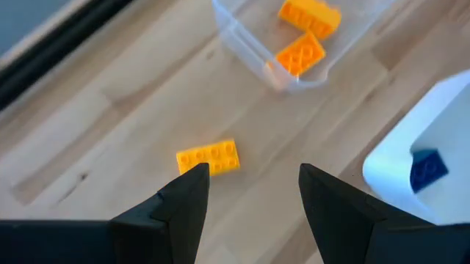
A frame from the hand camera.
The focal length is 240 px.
Query: If this photo were mirrored horizontally, would the blue block at pixel [429, 169] appear to the left or right of the yellow block at pixel [217, 154]?
Options: right | left
Result: left
Query: To crop the yellow block at pixel [217, 154] out of this picture while leaving the blue block at pixel [429, 169] in, which edge, left or right, should the crop come from?
Options: left | right
Result: left
